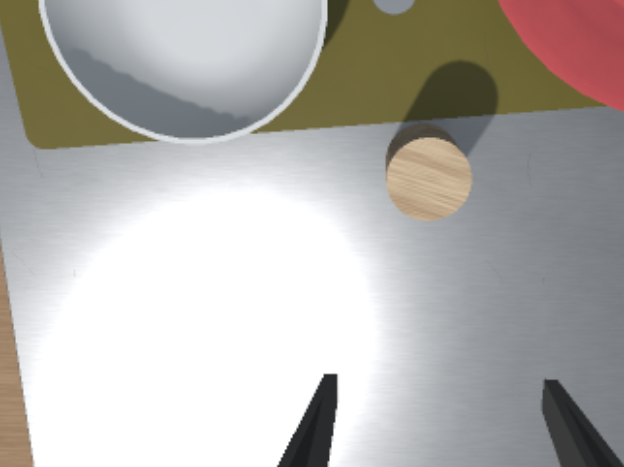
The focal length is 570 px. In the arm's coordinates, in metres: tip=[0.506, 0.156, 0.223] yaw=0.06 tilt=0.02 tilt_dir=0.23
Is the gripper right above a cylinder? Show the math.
Cylinder: pixel (427, 173)
Where the gripper would land: (406, 175)
Gap right in the image: about 0.011 m
Gap up in the image: about 0.001 m
Image right, in the arm's axes = (cos(yaw), sin(yaw)) = (cos(0.06), sin(0.06)) = (0.998, 0.060)
Image up, in the arm's axes = (-sin(yaw), cos(yaw)) = (-0.060, 0.998)
Move = gap right * image right + gap up * image up = 0.011 * (0.998, 0.060) + 0.001 * (-0.060, 0.998) = (0.011, 0.002) m
New position = tip + move = (0.506, 0.156) + (0.011, 0.002) = (0.517, 0.158) m
Distance to move = sqrt(0.011^2 + 0.002^2) = 0.011 m
Lined up (within 0.02 m)? 0.011 < 0.02, so yes
